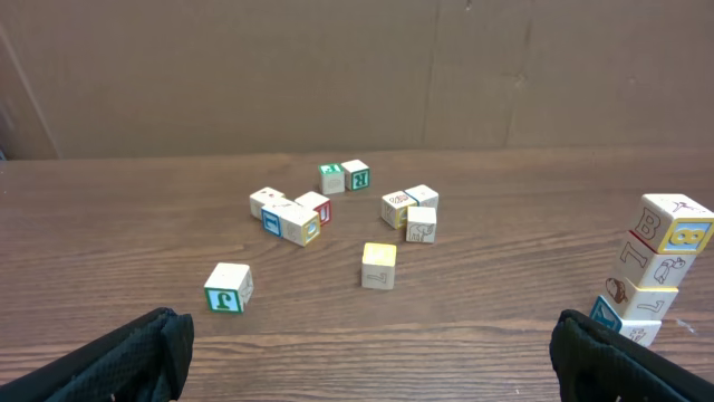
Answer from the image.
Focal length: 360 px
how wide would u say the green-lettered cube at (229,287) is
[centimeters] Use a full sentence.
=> From the image, the width of the green-lettered cube at (229,287) is estimated at 4.1 cm.
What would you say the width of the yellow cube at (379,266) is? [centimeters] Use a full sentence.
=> From the image, the width of the yellow cube at (379,266) is estimated at 3.0 cm.
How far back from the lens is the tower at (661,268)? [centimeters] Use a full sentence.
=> Looking through the camera, the tower at (661,268) is about 24.6 cm away.
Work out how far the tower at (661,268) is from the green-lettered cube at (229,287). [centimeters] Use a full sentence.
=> Measured in 3D, the distance from the tower at (661,268) to the green-lettered cube at (229,287) is 31.9 cm.
